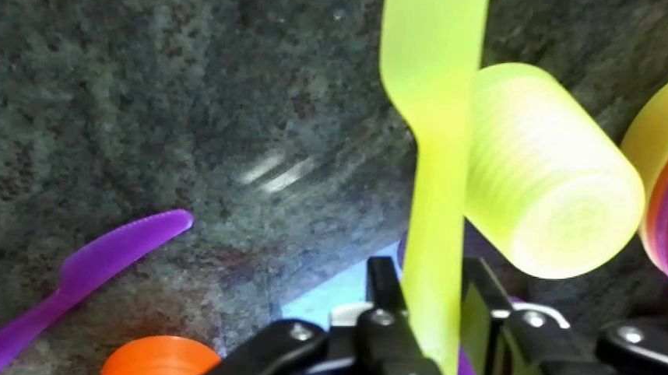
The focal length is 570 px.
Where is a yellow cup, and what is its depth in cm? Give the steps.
Location: (554, 188)
Endpoints: (477, 227), (593, 120)
Span in the image = sqrt((593 - 477)^2 + (227 - 120)^2) = 158 px
Real span: about 6.2 cm
Depth = focal length * real span / span in the image = 570 * 6.2 / 158 = 22.4 cm
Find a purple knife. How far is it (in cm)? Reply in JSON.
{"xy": [115, 250], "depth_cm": 29.4}
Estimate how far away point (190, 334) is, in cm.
33.5
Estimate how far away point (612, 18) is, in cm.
26.3
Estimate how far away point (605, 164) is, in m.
0.211
